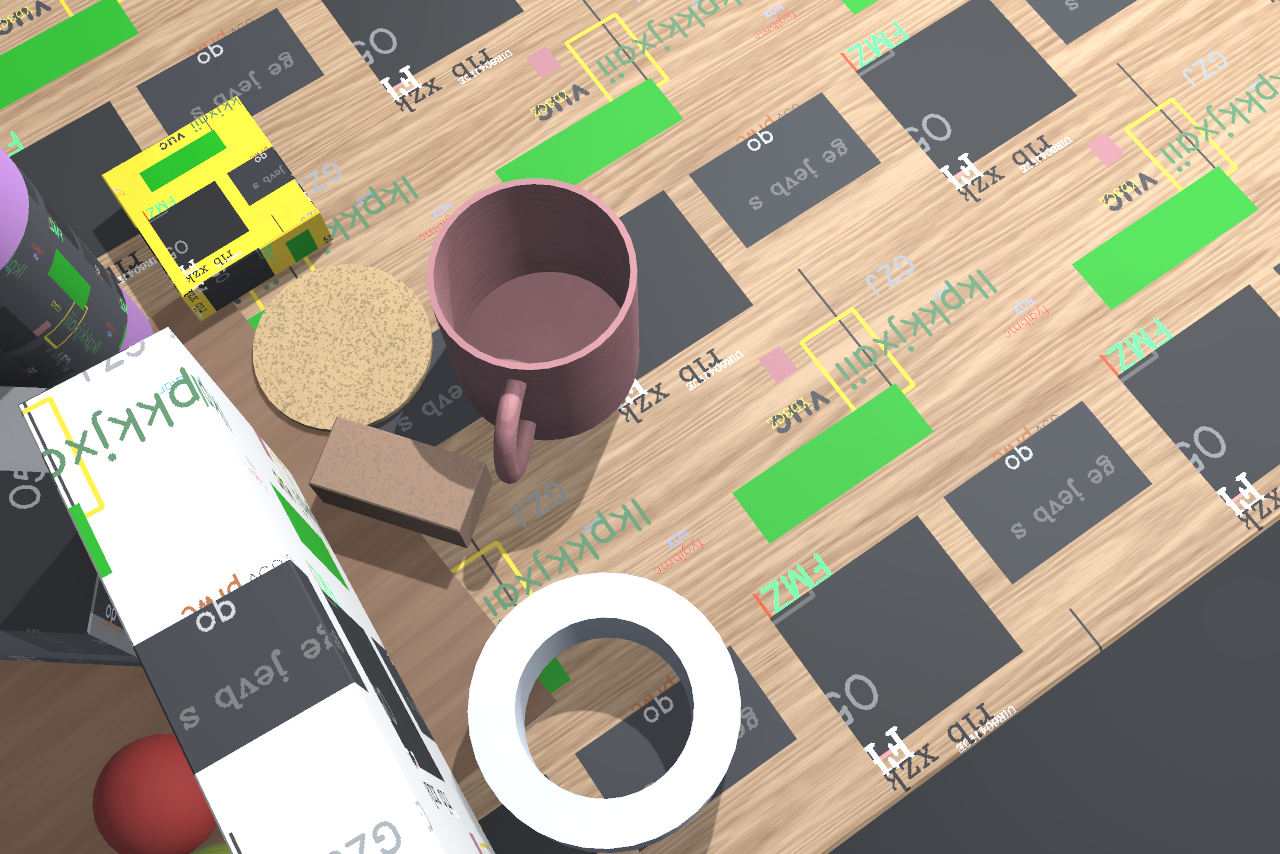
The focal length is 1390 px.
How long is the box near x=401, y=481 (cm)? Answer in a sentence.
The physical length of the box near x=401, y=481 comes to roughly 8 cm.
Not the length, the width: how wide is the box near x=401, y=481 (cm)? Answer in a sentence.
The real width of the box near x=401, y=481 is roughly 4 cm.
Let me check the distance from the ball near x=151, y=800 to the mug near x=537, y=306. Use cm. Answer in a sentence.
The ball near x=151, y=800 and the mug near x=537, y=306 sit about 29 cm from each other.
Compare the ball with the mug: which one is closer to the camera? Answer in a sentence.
From the camera's viewpoint, the closer of the ball and the mug is the ball.
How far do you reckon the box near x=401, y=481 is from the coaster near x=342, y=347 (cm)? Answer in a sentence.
Between the box near x=401, y=481 and the coaster near x=342, y=347, the distance is 9 cm.
